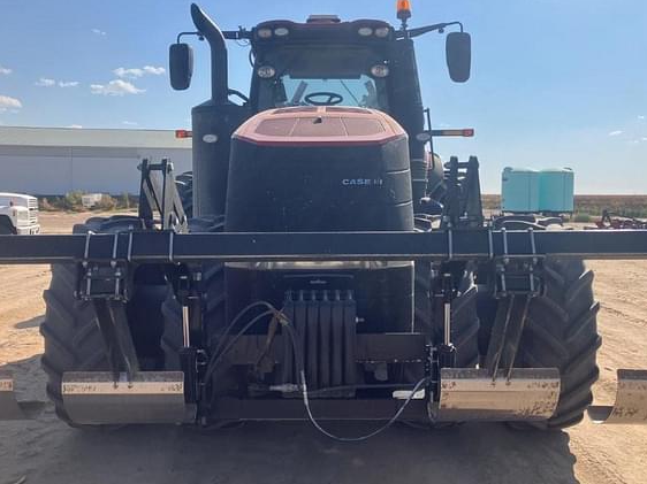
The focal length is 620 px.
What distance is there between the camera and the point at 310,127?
3686 mm

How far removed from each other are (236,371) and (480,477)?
1.54m

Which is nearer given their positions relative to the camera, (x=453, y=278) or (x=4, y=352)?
(x=453, y=278)

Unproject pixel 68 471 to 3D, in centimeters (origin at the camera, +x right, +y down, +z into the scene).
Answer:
(-150, 135, 370)

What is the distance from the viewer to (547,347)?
3.48 m

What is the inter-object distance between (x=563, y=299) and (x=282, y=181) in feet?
5.72

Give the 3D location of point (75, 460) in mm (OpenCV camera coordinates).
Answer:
(-1522, 1342, 3854)

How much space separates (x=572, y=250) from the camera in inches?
114

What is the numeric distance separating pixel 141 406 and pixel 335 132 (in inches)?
71.5

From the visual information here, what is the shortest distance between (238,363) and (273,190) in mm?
958

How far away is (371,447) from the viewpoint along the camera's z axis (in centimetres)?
399

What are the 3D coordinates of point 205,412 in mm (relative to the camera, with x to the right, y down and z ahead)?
(-602, 869, 3195)

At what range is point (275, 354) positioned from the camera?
126 inches

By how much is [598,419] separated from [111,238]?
2.50m

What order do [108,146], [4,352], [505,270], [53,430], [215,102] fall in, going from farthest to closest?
[108,146]
[4,352]
[215,102]
[53,430]
[505,270]

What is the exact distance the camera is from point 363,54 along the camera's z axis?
5.34m

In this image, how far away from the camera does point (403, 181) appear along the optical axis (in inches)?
145

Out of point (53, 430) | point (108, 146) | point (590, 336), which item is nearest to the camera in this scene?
point (590, 336)

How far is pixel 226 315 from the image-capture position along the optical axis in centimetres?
349

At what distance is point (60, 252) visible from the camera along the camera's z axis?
2905mm

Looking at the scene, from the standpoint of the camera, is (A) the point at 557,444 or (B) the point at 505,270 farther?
(A) the point at 557,444

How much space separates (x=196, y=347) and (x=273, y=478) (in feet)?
3.28

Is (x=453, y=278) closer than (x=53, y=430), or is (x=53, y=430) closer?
(x=453, y=278)
